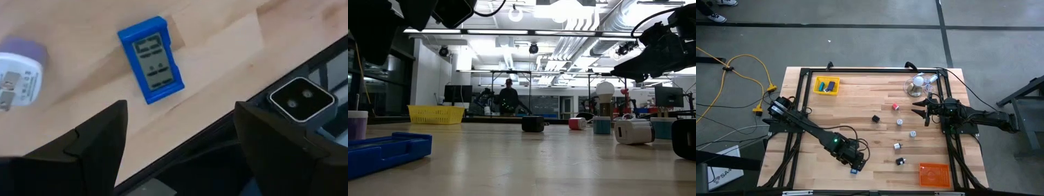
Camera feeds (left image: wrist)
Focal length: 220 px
How wide is the flat blue block at (x=151, y=68), so I know how far to open the claw?
Answer: 32 millimetres
How long is the flat blue block at (x=151, y=68), as best you can tell?
Answer: 61 millimetres
Nearer to camera: the flat blue block at (x=151, y=68), or the purple-and-white plug at (x=11, y=75)?
Answer: the purple-and-white plug
